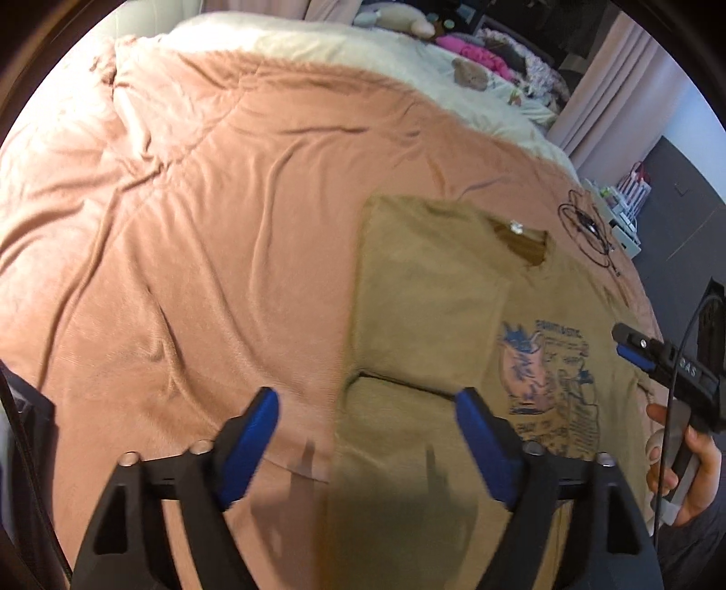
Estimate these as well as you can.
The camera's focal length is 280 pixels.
Prompt: So how far away from us is the surface at (242, 477) in this picture in cm? Roughly is fine. Just the number.
Response: 7

Prompt: If I drew a straight line from the surface at (454, 138) to the surface at (473, 428), how long would it be in cm? Roughly is fine. Just the number.
Response: 63

Prompt: The surface at (220, 359) or the surface at (493, 389), farther from camera?
Response: surface at (493, 389)

Prompt: I'm checking: the surface at (454, 138) further than 70 cm from the camera?
Response: No.

